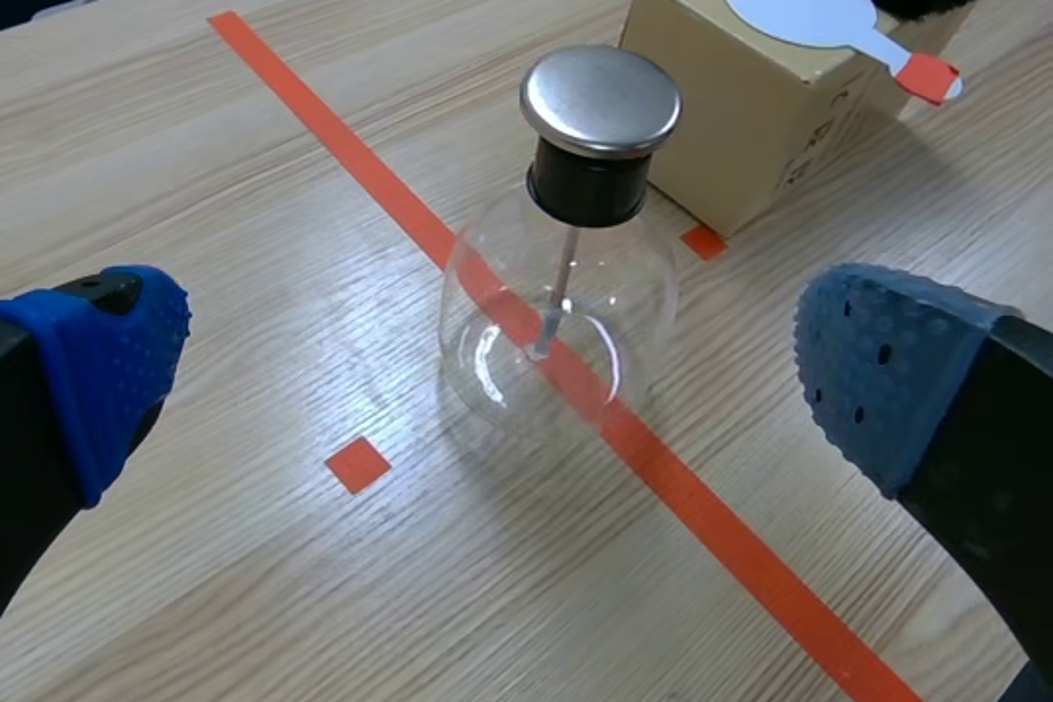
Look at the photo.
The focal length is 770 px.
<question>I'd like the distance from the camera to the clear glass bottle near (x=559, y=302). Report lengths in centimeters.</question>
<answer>27.5 centimeters.</answer>
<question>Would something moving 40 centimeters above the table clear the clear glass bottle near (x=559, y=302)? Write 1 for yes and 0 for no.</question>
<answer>1</answer>
